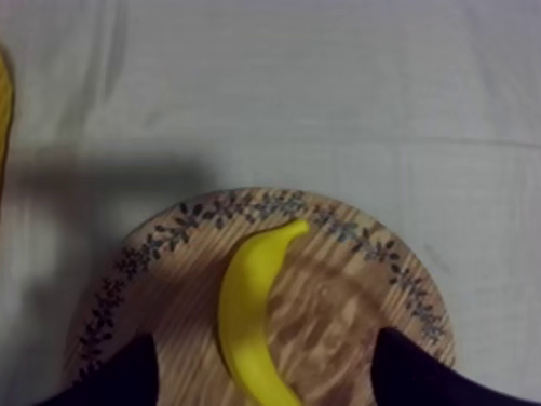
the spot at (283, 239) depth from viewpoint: 13.5in
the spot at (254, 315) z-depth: 12.7in
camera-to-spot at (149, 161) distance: 13.7in
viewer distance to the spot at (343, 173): 14.8in
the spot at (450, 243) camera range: 14.5in
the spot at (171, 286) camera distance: 13.1in
